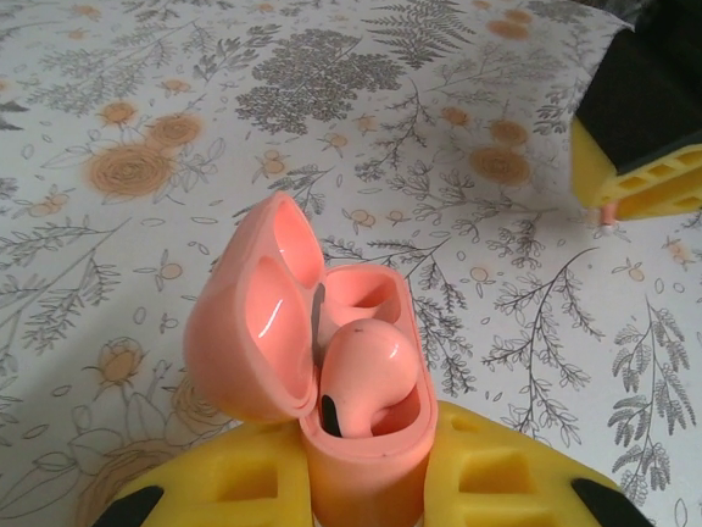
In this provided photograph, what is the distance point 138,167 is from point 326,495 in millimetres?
239

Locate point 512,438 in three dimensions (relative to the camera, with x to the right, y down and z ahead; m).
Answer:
(0.024, 0.026, 0.072)

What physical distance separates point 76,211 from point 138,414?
0.117 m

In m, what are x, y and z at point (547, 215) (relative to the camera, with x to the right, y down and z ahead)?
(0.115, -0.028, 0.275)

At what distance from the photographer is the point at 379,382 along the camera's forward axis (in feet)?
0.226

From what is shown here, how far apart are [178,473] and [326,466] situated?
2.0 cm

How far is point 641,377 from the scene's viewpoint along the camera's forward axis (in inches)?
8.29

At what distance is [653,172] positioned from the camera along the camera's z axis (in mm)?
179

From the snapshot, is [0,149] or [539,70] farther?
[539,70]

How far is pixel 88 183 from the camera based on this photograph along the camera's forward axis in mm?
249

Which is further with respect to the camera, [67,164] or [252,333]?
[67,164]

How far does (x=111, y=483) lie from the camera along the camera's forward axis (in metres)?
0.160

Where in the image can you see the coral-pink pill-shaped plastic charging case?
(257, 329)

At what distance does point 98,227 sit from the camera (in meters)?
0.231

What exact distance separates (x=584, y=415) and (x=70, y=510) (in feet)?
0.632

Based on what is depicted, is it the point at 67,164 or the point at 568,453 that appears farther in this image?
the point at 67,164

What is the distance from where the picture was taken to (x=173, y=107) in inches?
11.83

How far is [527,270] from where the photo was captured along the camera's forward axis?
24.5 cm
